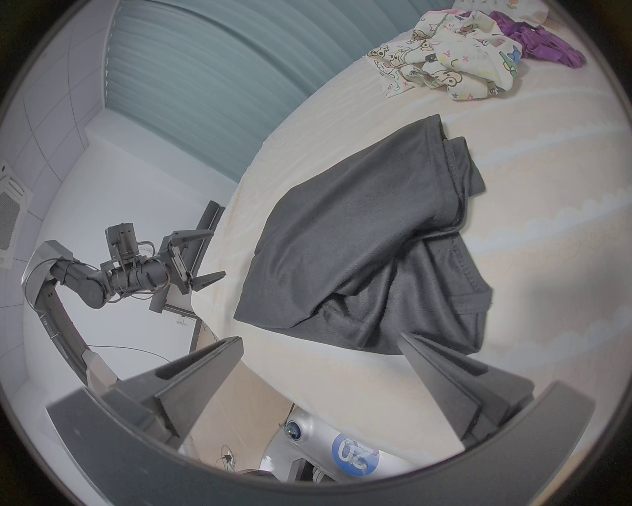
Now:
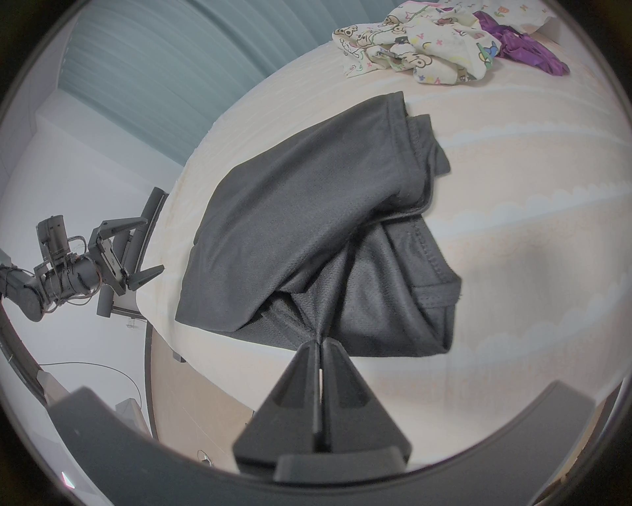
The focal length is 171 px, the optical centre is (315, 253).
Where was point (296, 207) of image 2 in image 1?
[351, 226]
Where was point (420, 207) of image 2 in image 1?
[456, 226]
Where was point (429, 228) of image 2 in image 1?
[465, 245]
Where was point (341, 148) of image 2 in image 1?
[388, 173]
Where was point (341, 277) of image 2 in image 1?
[387, 286]
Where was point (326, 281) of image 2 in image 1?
[374, 288]
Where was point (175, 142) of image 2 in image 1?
[228, 160]
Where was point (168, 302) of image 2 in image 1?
[225, 303]
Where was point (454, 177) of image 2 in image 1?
[489, 195]
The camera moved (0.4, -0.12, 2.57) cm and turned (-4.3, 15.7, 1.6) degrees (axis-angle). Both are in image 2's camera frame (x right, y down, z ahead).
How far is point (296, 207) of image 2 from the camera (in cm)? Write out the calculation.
In image 1: (351, 226)
Lens distortion: small
With the camera's turn undone = (351, 226) rotated by (4.3, -15.7, -1.6) degrees = (303, 213)
Shift in x = 303 - 296 = 7 px, too small to triangulate
Depth ≈ 12.8 cm
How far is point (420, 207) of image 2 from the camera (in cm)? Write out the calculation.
In image 1: (456, 226)
Lens distortion: too large to triangulate
Depth ≈ 9.9 cm
